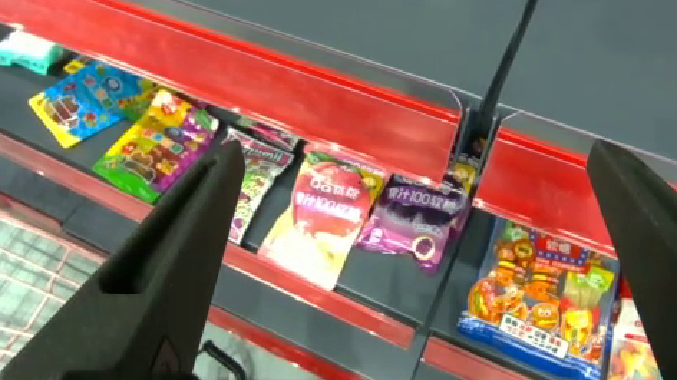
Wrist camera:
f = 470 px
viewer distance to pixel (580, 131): 0.179 meters
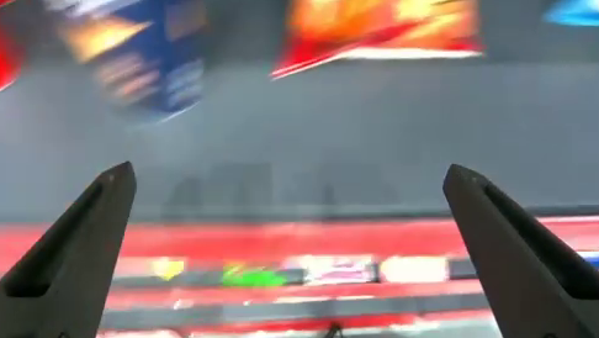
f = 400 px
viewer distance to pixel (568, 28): 0.409 meters
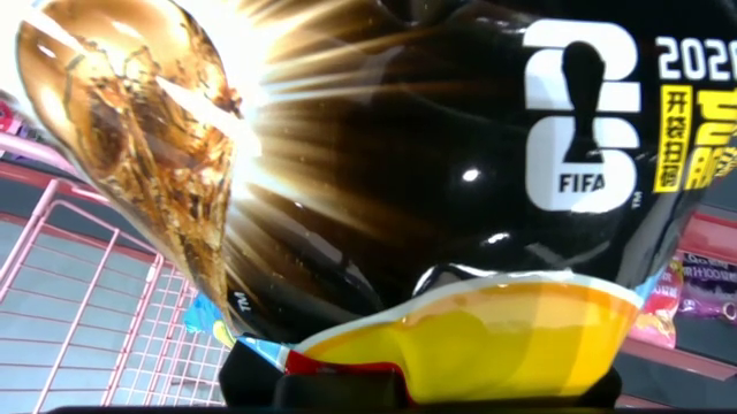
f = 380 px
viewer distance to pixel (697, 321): 0.698 meters
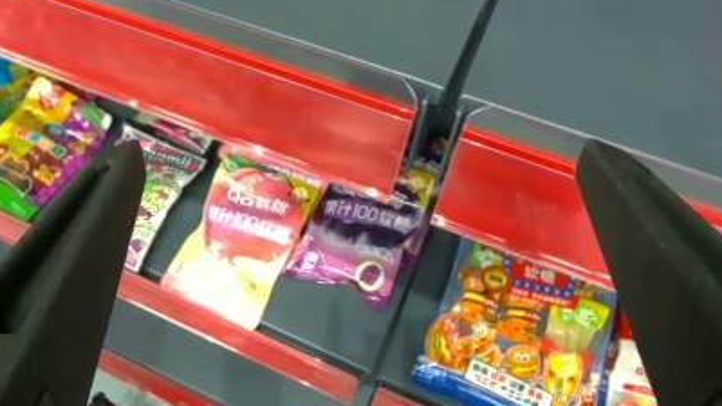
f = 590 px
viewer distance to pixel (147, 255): 0.608 meters
